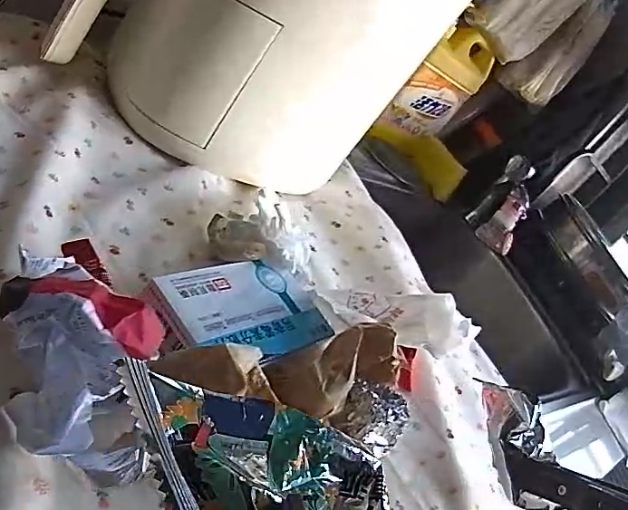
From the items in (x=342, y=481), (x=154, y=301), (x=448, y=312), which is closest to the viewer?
(x=342, y=481)

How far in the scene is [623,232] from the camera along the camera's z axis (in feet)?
3.09

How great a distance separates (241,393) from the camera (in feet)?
0.69

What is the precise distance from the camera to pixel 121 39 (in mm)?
416

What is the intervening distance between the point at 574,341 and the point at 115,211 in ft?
2.13

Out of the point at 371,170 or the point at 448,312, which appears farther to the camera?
the point at 371,170

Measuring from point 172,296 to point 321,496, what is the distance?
6.45 inches

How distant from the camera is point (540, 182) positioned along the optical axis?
821 mm

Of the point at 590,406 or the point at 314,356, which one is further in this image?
the point at 590,406

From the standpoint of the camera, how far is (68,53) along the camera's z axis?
38.5 cm

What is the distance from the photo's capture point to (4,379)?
0.20 metres

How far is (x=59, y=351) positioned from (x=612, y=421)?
713 millimetres

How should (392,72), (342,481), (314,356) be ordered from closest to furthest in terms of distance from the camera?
(342,481), (314,356), (392,72)

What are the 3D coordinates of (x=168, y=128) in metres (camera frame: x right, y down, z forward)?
(-0.102, -0.095, 0.389)

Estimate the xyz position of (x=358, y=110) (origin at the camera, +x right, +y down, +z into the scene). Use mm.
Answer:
(37, -116, 436)

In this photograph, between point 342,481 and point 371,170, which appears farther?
point 371,170

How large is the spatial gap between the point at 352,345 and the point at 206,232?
136 millimetres

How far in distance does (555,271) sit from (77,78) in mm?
663

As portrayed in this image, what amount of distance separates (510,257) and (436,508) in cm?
56.1

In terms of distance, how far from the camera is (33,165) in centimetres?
30.4

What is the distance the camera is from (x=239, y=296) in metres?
0.30

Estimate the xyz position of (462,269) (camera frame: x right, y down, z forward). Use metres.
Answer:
(0.218, 0.015, 0.801)

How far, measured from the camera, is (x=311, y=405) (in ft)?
0.93
